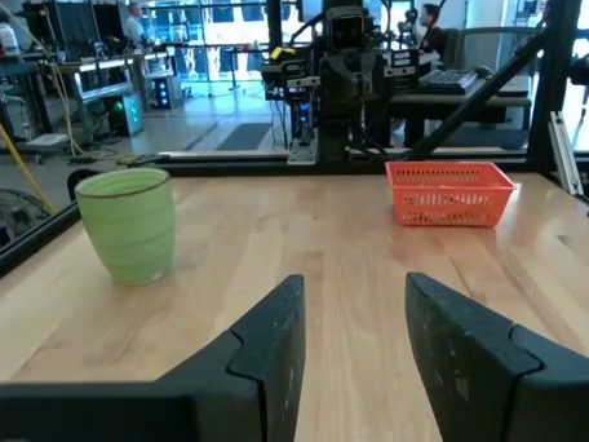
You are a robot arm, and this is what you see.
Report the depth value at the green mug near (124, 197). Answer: around 37.7cm
